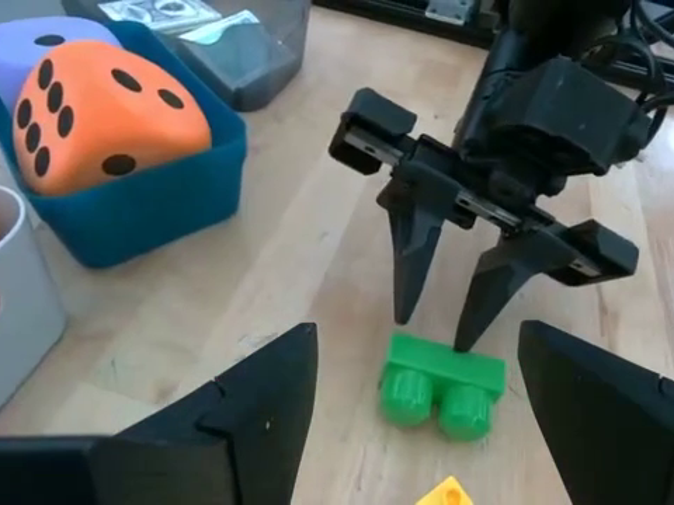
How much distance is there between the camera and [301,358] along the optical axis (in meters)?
0.09

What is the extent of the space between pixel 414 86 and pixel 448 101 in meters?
0.04

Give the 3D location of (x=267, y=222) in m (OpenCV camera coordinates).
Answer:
(-0.049, -0.022, 0.332)

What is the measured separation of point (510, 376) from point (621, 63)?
0.47m

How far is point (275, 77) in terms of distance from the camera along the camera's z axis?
422mm

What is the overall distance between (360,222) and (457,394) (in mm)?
153

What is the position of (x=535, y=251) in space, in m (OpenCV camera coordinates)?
(0.105, 0.000, 0.234)

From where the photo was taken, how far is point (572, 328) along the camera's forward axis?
0.29 meters

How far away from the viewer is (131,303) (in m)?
0.28

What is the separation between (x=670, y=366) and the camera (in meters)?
0.27

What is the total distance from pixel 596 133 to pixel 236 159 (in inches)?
8.04

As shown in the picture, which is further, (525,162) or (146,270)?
(146,270)

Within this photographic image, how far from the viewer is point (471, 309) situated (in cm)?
24.1

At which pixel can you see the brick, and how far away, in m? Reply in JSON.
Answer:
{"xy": [443, 386], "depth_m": 0.234}

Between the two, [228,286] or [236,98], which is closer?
[228,286]

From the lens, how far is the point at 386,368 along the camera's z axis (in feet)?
0.78

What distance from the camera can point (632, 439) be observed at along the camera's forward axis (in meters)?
0.06

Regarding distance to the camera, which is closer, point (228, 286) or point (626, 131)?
point (626, 131)
